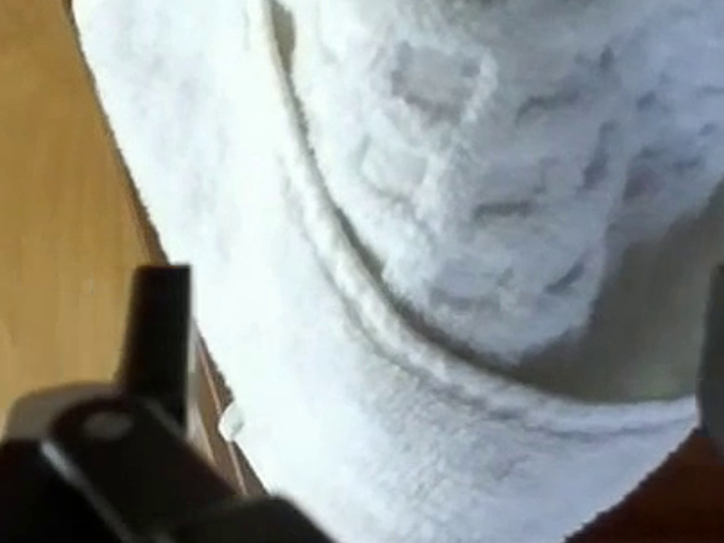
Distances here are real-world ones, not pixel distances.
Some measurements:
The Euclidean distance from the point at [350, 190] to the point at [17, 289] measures 27.7 centimeters.
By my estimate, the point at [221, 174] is 26.7 centimeters from the camera.
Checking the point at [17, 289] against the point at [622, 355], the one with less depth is the point at [622, 355].
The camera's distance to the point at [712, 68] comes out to 24.3 centimeters.
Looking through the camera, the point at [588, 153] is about 20.8 centimeters away.
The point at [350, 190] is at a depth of 21.0 centimeters.
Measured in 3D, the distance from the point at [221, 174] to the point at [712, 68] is 9.6 centimeters.
